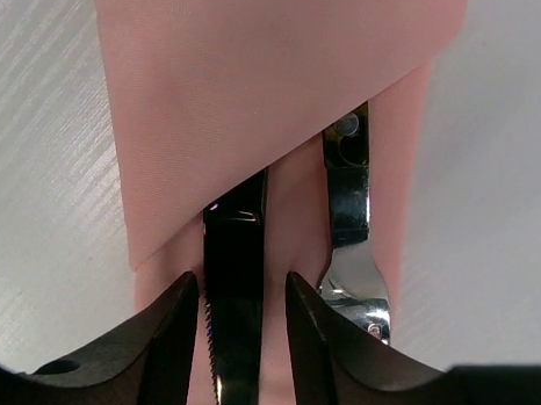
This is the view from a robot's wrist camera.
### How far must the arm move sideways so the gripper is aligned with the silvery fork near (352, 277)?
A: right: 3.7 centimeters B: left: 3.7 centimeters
A

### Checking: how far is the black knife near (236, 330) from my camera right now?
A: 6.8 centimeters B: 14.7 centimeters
B

